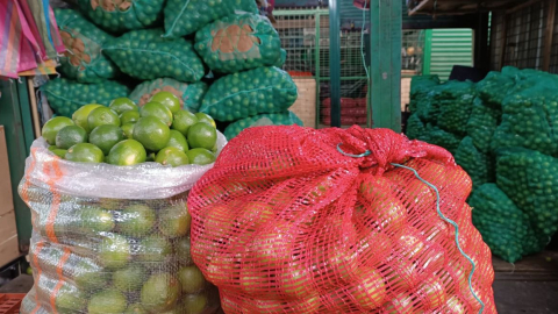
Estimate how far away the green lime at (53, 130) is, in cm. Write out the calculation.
Endpoints: (71, 118), (47, 143)
Actual size ≈ 15.7 cm
Apparent size = √((71 − 47)² + (143 − 118)²) = 35 px
Focal length ≈ 380 px
Distance = focal length × actual size ÷ apparent size = 380 × 15.7 ÷ 35 = 170.5 cm
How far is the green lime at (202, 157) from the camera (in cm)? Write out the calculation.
Endpoints: (187, 156), (215, 156)
Actual size ≈ 12.3 cm
Apparent size = 215 − 187 = 28 px
Distance = focal length × actual size ÷ apparent size = 380 × 12.3 ÷ 28 = 166.9 cm
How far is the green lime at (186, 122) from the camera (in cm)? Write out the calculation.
Endpoints: (174, 113), (193, 124)
Actual size ≈ 10.7 cm
Apparent size = √((193 − 174)² + (124 − 113)²) = 22 px
Distance = focal length × actual size ÷ apparent size = 380 × 10.7 ÷ 22 = 184.8 cm
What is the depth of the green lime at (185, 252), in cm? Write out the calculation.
Endpoints: (182, 237), (186, 265)
Actual size ≈ 11.2 cm
Apparent size = √((186 − 182)² + (265 − 237)²) = 28 px
Distance = focal length × actual size ÷ apparent size = 380 × 11.2 ÷ 28 = 152.0 cm
